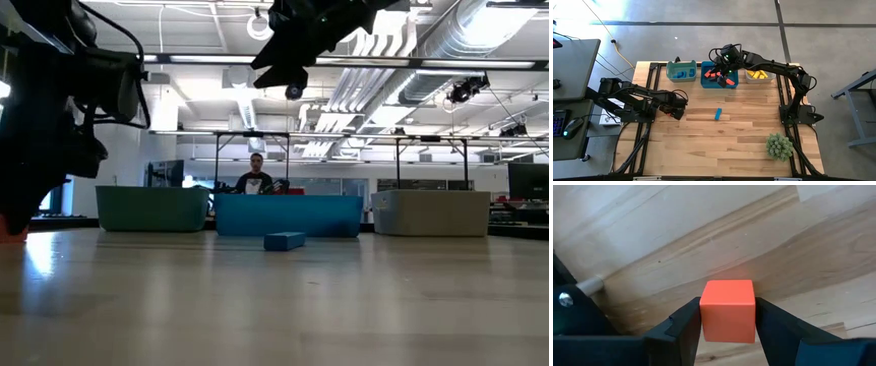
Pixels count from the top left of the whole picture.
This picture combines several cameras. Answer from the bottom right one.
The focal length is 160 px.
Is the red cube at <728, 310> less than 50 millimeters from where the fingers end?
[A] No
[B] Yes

B

